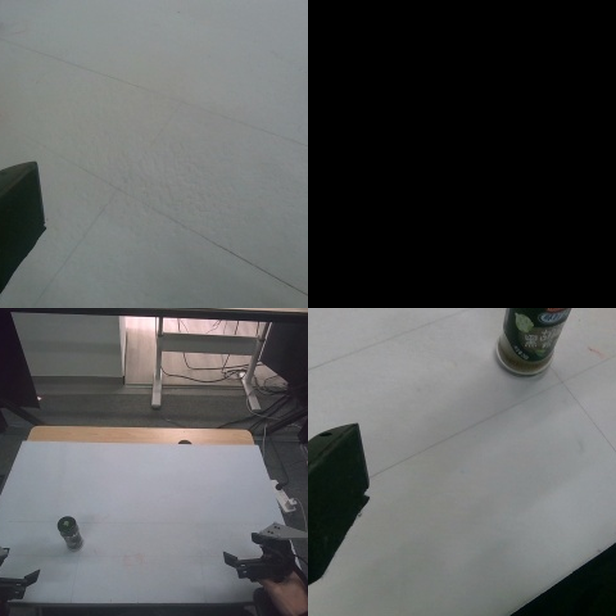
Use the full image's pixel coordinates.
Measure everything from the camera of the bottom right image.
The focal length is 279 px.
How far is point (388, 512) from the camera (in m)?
0.158
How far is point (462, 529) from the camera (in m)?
0.158
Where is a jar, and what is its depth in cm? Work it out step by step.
Pixel: (533, 340)
Opposite edges: (504, 331), (554, 344)
Span in the image = sqrt((554 - 504)**2 + (344 - 331)**2) = 52 px
Real span ~ 3.3 cm
Distance = focal length * real span / span in the image = 279 * 3.3 / 52 = 17.7 cm
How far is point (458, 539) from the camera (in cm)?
15.5
